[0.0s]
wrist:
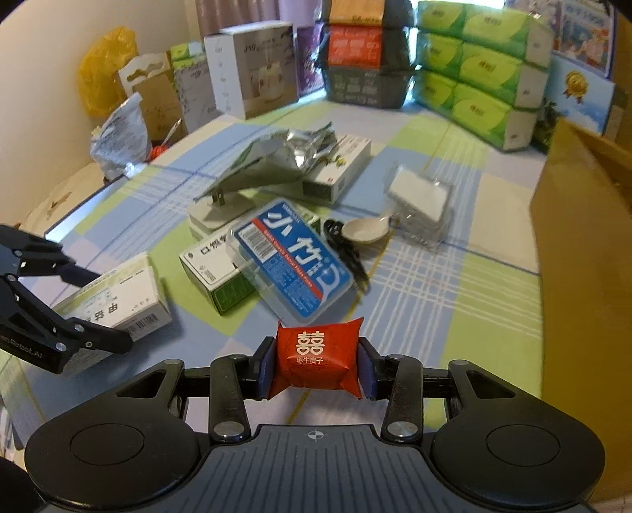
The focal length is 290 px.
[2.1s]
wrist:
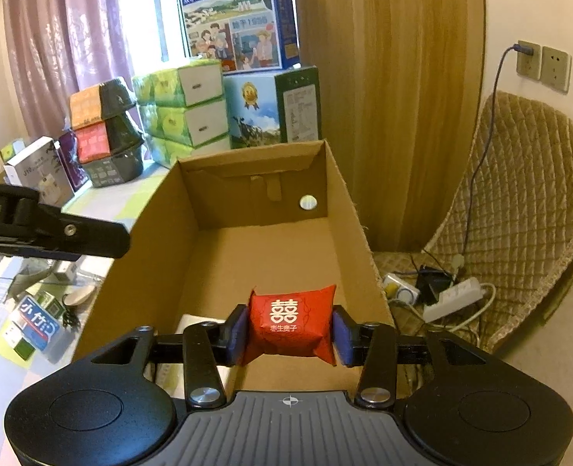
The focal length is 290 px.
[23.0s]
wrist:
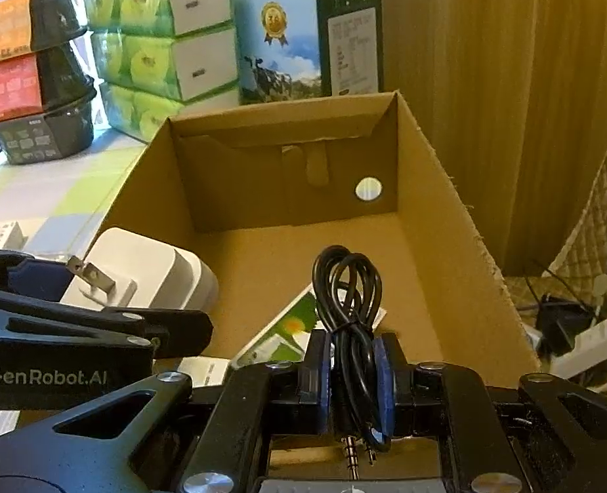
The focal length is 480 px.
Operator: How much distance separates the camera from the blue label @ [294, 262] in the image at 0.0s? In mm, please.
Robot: 197
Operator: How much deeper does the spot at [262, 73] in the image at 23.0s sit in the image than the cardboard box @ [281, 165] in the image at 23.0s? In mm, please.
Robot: 170
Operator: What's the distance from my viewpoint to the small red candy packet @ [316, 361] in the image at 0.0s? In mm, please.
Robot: 120
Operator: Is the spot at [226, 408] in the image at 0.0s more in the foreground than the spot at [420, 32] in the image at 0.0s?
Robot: Yes.
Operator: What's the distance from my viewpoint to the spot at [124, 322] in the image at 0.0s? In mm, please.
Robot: 181
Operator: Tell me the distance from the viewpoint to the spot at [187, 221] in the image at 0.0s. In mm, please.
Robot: 311
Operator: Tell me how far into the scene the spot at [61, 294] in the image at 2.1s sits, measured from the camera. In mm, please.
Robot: 377
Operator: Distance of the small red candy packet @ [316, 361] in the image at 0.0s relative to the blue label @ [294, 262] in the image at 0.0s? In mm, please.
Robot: 90
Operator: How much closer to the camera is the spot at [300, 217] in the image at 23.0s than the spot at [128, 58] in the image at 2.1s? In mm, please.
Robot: 694
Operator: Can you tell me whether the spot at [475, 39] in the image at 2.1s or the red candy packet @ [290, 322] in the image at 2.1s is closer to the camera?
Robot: red candy packet @ [290, 322] in the image at 2.1s
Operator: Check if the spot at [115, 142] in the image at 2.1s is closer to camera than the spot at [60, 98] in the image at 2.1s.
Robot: Yes.
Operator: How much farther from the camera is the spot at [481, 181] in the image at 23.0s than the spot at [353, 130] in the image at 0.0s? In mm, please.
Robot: 402
